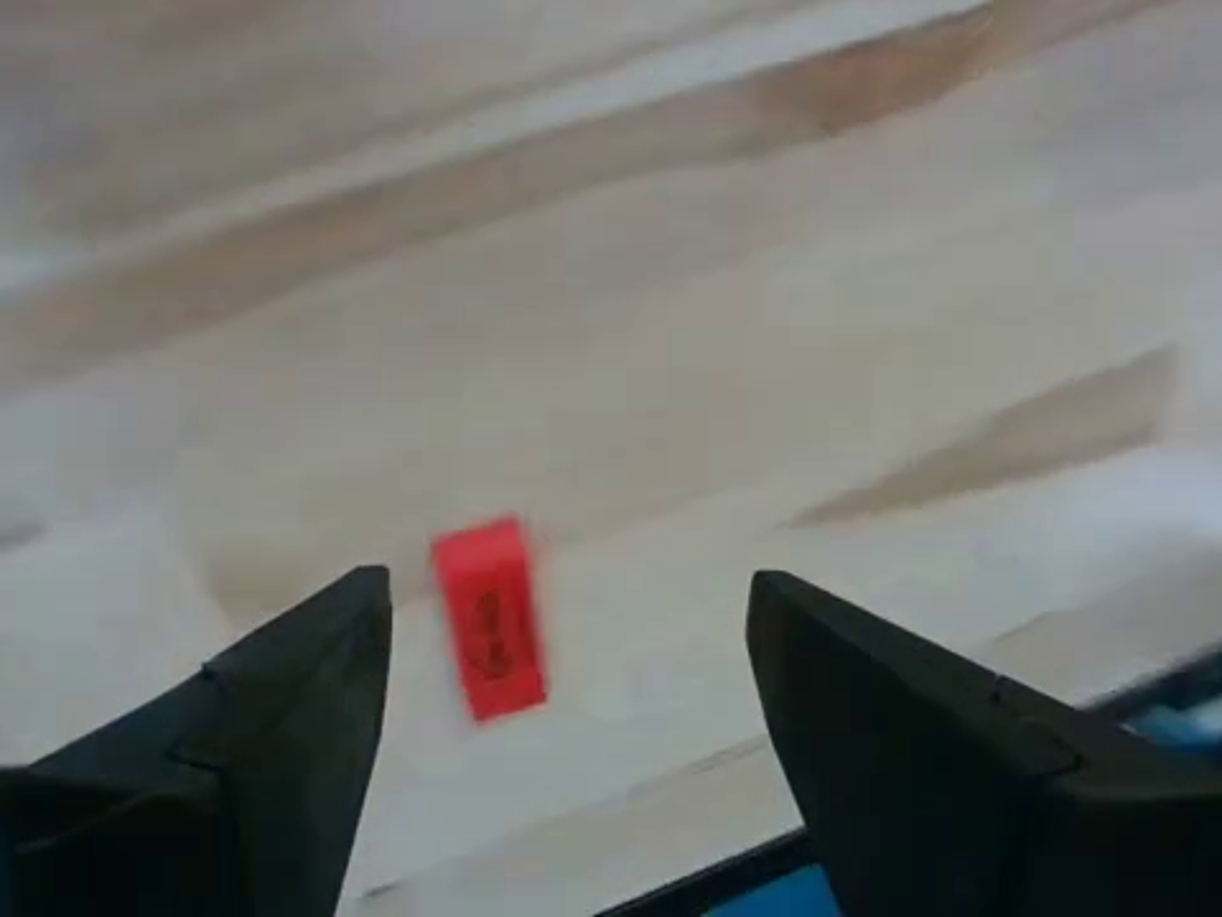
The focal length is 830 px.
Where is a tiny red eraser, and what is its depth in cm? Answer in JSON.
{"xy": [490, 620], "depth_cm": 19.2}
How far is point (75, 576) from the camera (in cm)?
16.2
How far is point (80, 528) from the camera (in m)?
0.158
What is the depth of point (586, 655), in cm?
20.8
